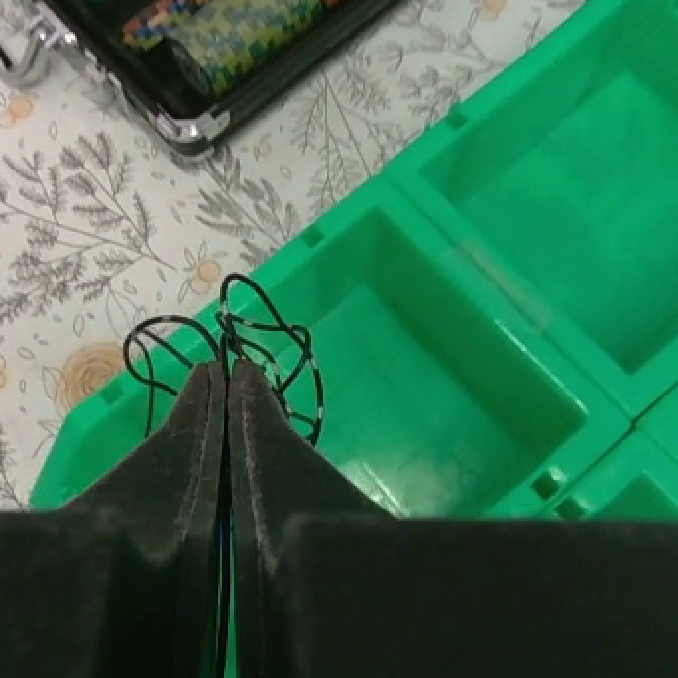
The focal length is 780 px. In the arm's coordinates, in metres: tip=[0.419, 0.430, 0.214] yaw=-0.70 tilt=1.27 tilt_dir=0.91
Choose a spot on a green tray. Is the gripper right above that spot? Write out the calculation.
Green tray: pixel (643, 181)
Going straight down, the gripper lands at: (286, 500)
Offset right in the image ≈ 0.166 m
Offset up in the image ≈ 0.137 m
Image right, in the arm's axes = (cos(yaw), sin(yaw)) = (cos(-0.70), sin(-0.70)) = (0.765, -0.644)
Image up, in the arm's axes = (-sin(yaw), cos(yaw)) = (0.644, 0.765)
Move = offset right * image right + offset up * image up = 0.166 * (0.765, -0.644) + 0.137 * (0.644, 0.765) = (0.215, -0.002) m
Goal = tip + move = (0.419, 0.430) + (0.215, -0.002) = (0.634, 0.428) m
Distance to move = sqrt(0.215^2 + (-0.002)^2) = 0.215 m
Lined up (within 0.02 m)? 0.215 >= 0.02, so no
